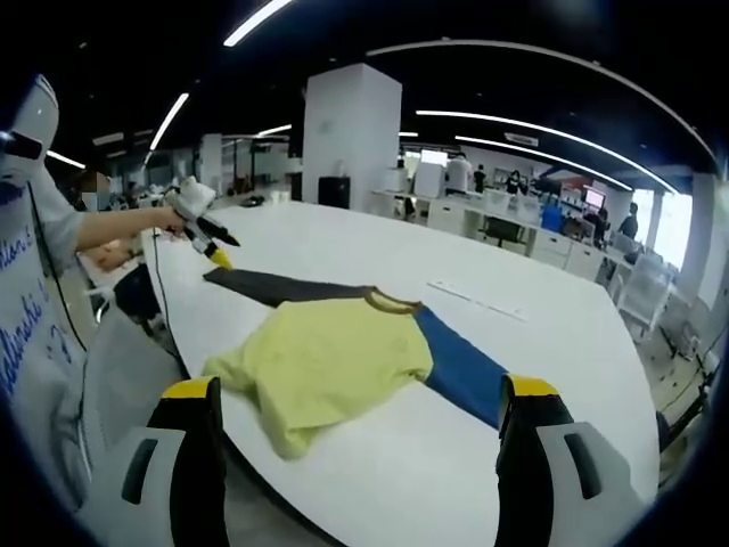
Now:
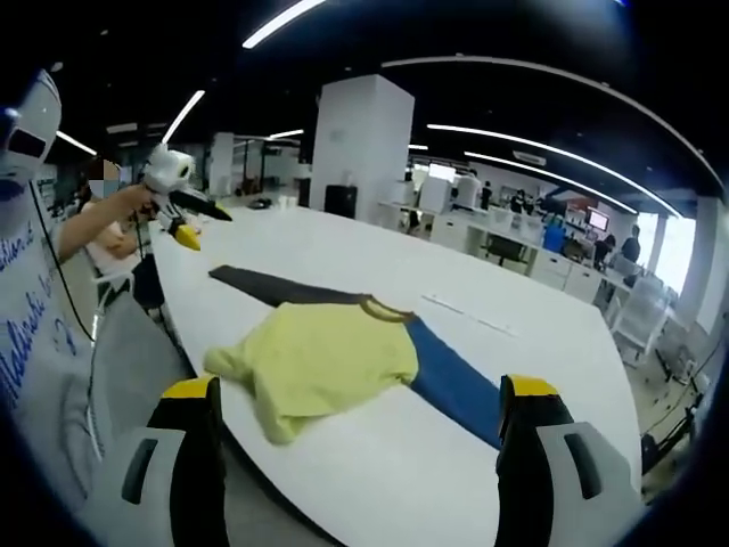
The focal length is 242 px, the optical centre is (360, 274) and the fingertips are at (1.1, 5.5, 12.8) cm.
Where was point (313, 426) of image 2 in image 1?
[324, 437]
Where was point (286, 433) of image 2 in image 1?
[296, 447]
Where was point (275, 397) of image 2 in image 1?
[280, 407]
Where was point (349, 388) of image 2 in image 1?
[360, 390]
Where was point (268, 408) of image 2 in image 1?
[274, 420]
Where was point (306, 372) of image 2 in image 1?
[313, 376]
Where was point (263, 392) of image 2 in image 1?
[268, 403]
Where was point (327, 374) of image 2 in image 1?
[335, 377]
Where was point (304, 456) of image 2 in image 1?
[314, 467]
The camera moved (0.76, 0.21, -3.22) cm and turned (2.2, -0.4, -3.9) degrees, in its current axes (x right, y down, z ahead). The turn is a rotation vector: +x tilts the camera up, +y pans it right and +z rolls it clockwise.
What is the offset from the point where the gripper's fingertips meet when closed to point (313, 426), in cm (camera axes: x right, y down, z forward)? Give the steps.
In image 1: (324, 437)
Lens distortion: large, but it mostly cancels out here
Corrected for the turn = (324, 437) rotated by (-2.2, 0.4, 3.9) degrees = (313, 448)
Parallax in y = 448 − 426 = 22 px
Pixels from centre = 448 − 274 = 174 px
Depth = (focal length × move down − pixels from centre × move ahead) ÷ parallax = (242 × 0.21 − 174 × (-3.22)) ÷ 22 = (50.82 − (-560.28)) ÷ 22 = 611.1 ÷ 22 = 27.8 cm
Right of the camera ≈ -6.5 cm
Down from the camera ≈ 20.6 cm
Offset = (right, down, depth) − fingertips = (-6.5, 20.6, 27.8) − (1.1, 5.5, 12.8) = (-7.6, 15.1, 15.0) cm
Between the fingers? no
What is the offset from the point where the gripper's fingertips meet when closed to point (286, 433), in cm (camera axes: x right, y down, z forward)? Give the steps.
In image 1: (296, 447)
Lens distortion: too large to triangulate
Estimated depth ≈ 24.5 cm
Right of the camera ≈ -9.3 cm
Down from the camera ≈ 19.9 cm
Offset = (right, down, depth) − fingertips = (-9.3, 19.9, 24.5) − (1.1, 5.5, 12.8) = (-10.4, 14.4, 11.7) cm
Between the fingers? no
